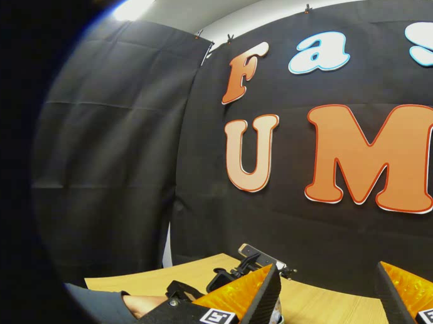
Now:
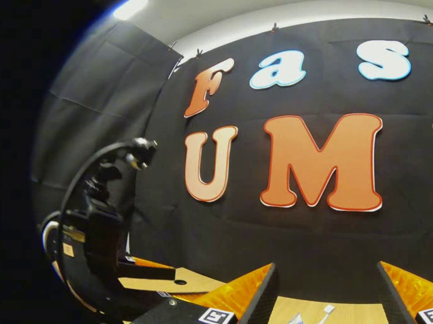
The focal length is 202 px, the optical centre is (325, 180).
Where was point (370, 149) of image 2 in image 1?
[425, 146]
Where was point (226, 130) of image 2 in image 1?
[267, 118]
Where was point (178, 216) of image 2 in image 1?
[220, 205]
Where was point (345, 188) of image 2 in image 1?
[395, 187]
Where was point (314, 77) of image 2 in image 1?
[359, 61]
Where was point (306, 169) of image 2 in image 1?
[354, 164]
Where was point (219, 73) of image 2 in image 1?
[254, 57]
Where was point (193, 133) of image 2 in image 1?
[232, 121]
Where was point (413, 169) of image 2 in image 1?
out of view
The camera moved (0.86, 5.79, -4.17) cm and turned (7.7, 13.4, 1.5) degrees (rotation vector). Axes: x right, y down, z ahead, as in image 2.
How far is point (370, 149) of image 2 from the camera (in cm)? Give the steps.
Match in image 1: (425, 146)
Lens distortion: too large to triangulate
Depth ≈ 52.0 cm
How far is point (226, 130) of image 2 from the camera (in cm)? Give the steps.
Match in image 1: (267, 118)
Lens distortion: too large to triangulate
Depth ≈ 63.8 cm
